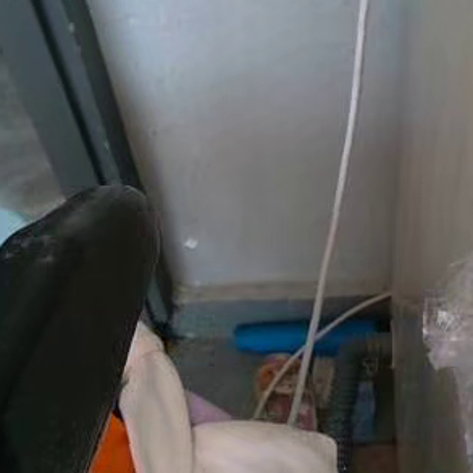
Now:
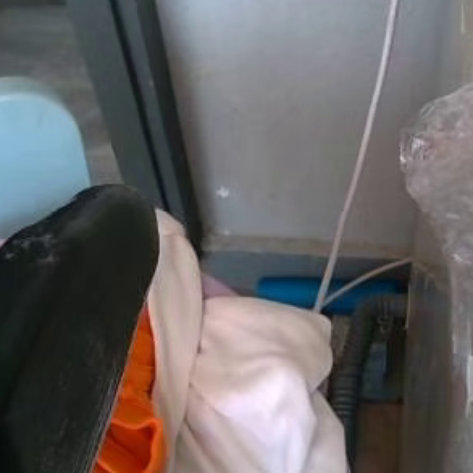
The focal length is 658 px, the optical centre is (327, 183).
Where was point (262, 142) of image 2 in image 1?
[227, 191]
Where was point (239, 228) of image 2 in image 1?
[211, 277]
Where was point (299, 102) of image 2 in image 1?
[262, 147]
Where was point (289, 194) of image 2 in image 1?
[260, 240]
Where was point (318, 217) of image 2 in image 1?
[291, 259]
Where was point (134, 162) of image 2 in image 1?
hidden
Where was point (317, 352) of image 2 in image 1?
out of view
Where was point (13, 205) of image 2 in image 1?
out of view
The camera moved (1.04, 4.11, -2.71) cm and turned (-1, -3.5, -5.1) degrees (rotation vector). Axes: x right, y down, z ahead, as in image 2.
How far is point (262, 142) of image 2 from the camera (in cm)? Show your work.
Same point in image 1: (227, 191)
Lens distortion: small
Without the rotation = (227, 191) rotated by (1, 3.5, 5.1) degrees = (268, 172)
Disparity in y = 172 - 142 = 30 px
Pixels from centre = 172 - 183 = -11 px
Depth = (focal length * move down - pixels from centre * move ahead) / disparity = (658 * 4.11 - (-11) * (-2.71)) / 30 = (2704.38 - 29.81) / 30 = 2674.57 / 30 = 89.2 cm
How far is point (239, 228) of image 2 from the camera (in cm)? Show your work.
Same point in image 1: (211, 277)
Lens distortion: small
Without the rotation = (211, 277) rotated by (1, 3.5, 5.1) degrees = (245, 256)
Disparity in y = 256 - 228 = 28 px
Pixels from centre = 256 - 183 = 73 px
Depth = (focal length * move down - pixels from centre * move ahead) / disparity = (658 * 4.11 - 73 * (-2.71)) / 28 = (2704.38 - (-197.83)) / 28 = 2902.21 / 28 = 103.7 cm
